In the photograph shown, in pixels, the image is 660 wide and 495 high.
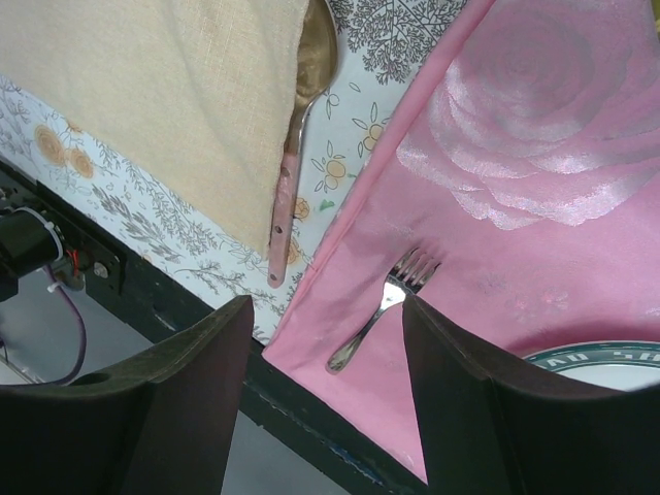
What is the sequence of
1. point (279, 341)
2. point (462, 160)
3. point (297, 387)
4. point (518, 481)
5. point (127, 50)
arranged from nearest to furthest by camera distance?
point (518, 481)
point (462, 160)
point (127, 50)
point (279, 341)
point (297, 387)

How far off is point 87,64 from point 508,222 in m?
0.321

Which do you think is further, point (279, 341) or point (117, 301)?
point (117, 301)

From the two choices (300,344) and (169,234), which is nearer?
(300,344)

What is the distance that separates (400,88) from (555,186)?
0.304ft

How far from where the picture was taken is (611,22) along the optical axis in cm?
14.6

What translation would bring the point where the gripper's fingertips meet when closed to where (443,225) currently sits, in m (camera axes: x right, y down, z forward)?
(0.066, -0.034, 0.081)

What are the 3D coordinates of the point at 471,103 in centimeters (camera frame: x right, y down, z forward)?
(6.8, -7.1, 19.4)

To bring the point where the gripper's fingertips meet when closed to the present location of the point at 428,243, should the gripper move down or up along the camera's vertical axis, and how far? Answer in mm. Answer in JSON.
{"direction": "up", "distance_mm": 24}

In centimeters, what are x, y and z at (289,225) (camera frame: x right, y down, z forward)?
(-2.9, -1.9, 28.4)

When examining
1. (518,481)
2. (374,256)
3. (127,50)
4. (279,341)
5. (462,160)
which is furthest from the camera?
(279,341)

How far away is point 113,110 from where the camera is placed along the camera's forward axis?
31.7 cm

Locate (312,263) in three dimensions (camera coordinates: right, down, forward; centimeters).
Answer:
(-1.2, 0.8, 29.2)

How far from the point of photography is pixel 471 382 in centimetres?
7.6

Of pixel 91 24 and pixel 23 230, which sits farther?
pixel 23 230

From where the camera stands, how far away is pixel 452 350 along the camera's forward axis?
9.2 centimetres

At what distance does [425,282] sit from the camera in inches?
10.22

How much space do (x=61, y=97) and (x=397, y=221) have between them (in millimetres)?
304

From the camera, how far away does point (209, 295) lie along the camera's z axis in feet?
1.240

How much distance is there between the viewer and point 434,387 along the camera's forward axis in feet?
0.339

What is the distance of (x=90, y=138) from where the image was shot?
0.345 m

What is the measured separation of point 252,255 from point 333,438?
0.698ft

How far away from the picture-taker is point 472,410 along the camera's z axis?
0.075 m

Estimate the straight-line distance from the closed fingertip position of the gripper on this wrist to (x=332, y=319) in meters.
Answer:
0.160

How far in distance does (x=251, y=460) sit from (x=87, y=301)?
0.943 ft

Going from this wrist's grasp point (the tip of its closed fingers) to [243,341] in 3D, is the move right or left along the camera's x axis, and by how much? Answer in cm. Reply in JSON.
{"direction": "left", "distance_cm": 2.8}
